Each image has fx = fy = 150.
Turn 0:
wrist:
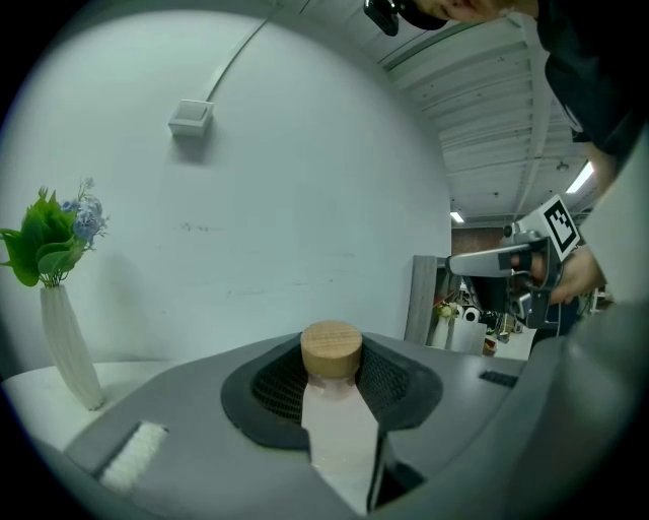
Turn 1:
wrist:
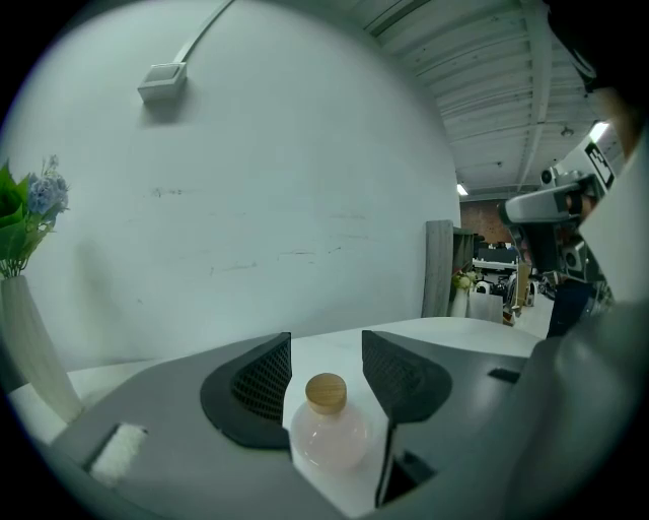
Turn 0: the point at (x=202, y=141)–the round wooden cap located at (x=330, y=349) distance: 481 mm
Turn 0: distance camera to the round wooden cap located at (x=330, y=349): 86 mm
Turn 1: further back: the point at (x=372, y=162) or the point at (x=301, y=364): the point at (x=372, y=162)
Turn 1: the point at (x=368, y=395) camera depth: 161 mm
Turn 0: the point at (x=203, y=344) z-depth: 277 mm
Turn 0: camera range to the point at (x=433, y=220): 996 mm
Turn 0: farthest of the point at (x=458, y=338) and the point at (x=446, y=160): the point at (x=446, y=160)
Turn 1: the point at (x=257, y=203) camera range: 278 mm
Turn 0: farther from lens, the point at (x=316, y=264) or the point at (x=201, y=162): the point at (x=316, y=264)
